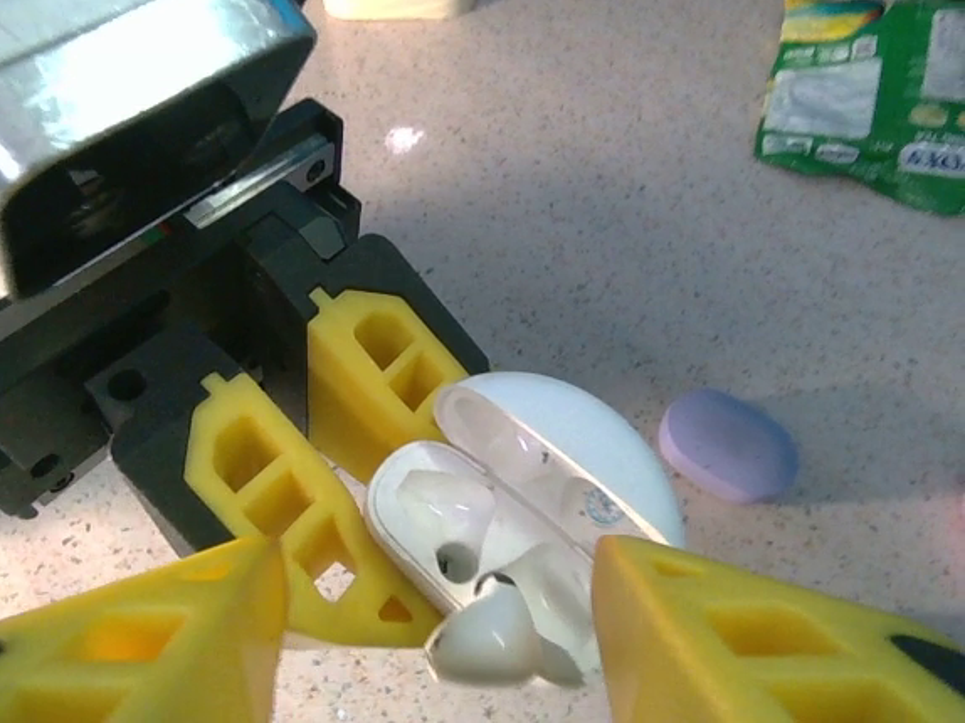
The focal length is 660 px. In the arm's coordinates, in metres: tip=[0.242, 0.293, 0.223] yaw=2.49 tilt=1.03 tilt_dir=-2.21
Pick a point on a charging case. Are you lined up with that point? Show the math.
Charging case: at (562, 471)
Going straight down, the gripper lands at: (441, 588)
Gap right in the picture ≈ 0.020 m
Gap up in the picture ≈ 0.015 m
Picture right, in the arm's axes = (cos(yaw), sin(yaw)) = (cos(2.49), sin(2.49)) = (-0.795, 0.606)
Picture up, in the arm's axes = (-sin(yaw), cos(yaw)) = (-0.606, -0.795)
Move = gap right · picture right + gap up · picture up = 0.020 · (-0.795, 0.606) + 0.015 · (-0.606, -0.795) = (-0.025, 0.000) m
Goal = tip + move = (0.242, 0.293) + (-0.025, 0.000) = (0.217, 0.293) m
Length of the move = √((-0.025)² + 0.000²) = 0.025 m
Lined up (within 0.02 m)? 0.025 ≥ 0.02, so no
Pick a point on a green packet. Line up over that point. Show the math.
Green packet: at (873, 84)
Going straight down, the gripper lands at: (441, 588)
Gap right in the picture ≈ 0.264 m
Gap up in the picture ≈ 0.316 m
Picture right, in the arm's axes = (cos(yaw), sin(yaw)) = (cos(2.49), sin(2.49)) = (-0.795, 0.606)
Picture up, in the arm's axes = (-sin(yaw), cos(yaw)) = (-0.606, -0.795)
Move = gap right · picture right + gap up · picture up = 0.264 · (-0.795, 0.606) + 0.316 · (-0.606, -0.795) = (-0.401, -0.091) m
Goal = tip + move = (0.242, 0.293) + (-0.401, -0.091) = (-0.159, 0.202) m
Length of the move = √((-0.401)² + (-0.091)²) = 0.411 m
Lined up before the move (within 0.02 m)? 0.411 ≥ 0.02, so no
